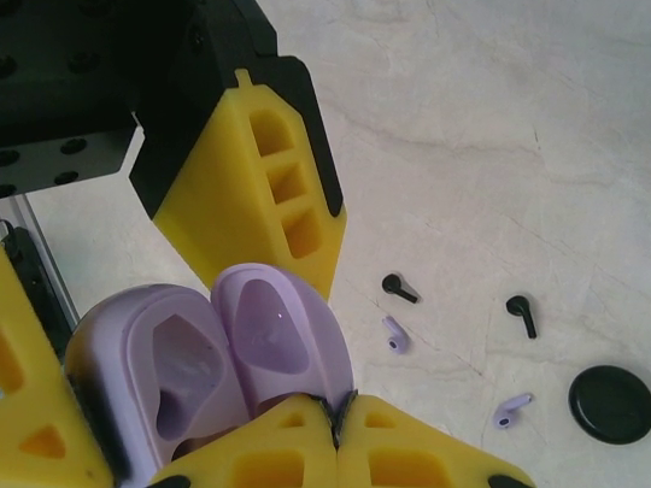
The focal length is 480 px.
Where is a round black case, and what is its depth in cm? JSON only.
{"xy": [613, 405], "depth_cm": 30.1}
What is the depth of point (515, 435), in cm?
33.1
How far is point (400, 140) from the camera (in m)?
0.44
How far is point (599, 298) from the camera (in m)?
0.34
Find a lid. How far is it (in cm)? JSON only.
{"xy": [275, 324], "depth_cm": 9.1}
